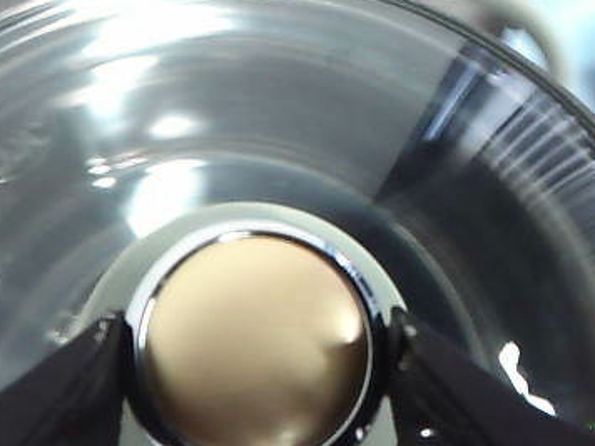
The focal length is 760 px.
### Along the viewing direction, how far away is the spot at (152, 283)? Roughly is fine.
About 0.12 metres.

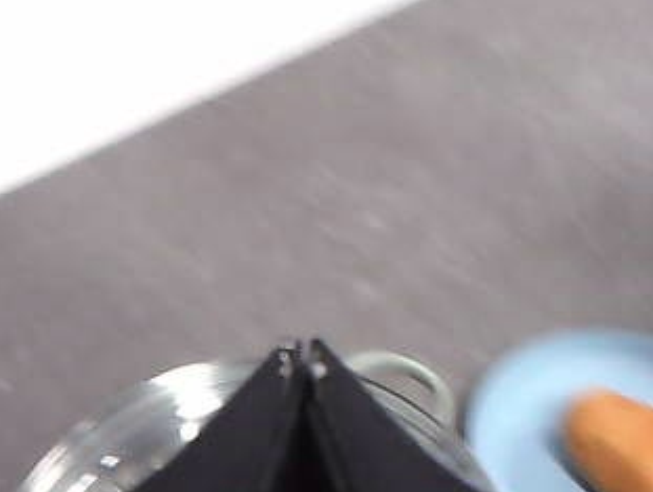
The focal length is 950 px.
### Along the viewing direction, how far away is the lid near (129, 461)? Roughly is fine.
About 0.49 metres.

